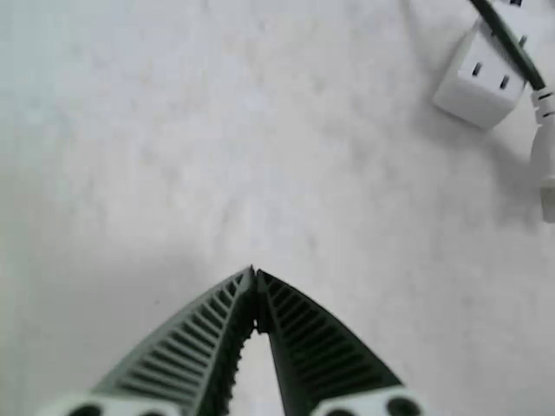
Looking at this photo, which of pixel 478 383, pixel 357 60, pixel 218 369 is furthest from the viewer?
pixel 357 60

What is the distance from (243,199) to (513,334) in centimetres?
10.8

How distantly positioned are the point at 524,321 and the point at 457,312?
2.4 centimetres

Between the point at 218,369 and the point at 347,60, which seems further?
the point at 347,60

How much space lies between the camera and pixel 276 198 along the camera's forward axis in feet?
0.49

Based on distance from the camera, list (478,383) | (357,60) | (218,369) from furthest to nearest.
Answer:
(357,60) → (478,383) → (218,369)

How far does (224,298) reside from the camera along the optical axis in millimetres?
108

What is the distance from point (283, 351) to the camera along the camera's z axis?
0.09 meters

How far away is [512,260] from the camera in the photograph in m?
0.14

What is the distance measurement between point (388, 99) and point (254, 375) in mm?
115

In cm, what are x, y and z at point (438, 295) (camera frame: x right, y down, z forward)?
(6.1, 3.3, 14.2)

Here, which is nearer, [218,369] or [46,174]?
[218,369]

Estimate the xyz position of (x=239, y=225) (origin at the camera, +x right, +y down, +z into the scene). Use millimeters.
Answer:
(-11, 9, 148)

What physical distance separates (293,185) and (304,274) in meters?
0.03

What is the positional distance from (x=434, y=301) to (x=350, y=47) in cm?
10.3

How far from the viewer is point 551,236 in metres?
0.14

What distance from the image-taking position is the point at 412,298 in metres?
0.14

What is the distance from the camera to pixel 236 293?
0.11m

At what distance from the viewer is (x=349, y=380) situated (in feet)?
0.25

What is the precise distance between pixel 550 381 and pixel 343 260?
3.25 inches

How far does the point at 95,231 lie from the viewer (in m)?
0.15

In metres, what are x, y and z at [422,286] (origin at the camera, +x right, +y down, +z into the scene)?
(0.055, 0.030, 0.142)
